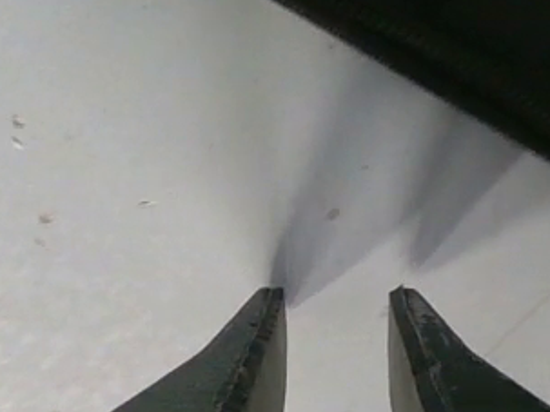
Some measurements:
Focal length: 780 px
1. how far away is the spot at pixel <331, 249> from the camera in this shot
about 150 mm
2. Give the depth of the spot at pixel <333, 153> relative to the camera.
about 138 mm
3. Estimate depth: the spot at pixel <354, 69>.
about 130 mm
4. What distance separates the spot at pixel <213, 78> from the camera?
about 128 mm
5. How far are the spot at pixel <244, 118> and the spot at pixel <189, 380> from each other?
about 51 mm
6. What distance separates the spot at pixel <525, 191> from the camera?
about 149 mm
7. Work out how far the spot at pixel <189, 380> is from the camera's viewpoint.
about 97 mm
